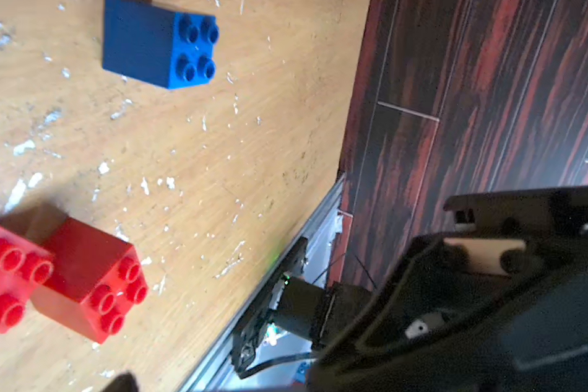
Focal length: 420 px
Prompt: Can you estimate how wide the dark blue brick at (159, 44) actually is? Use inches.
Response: 1.2

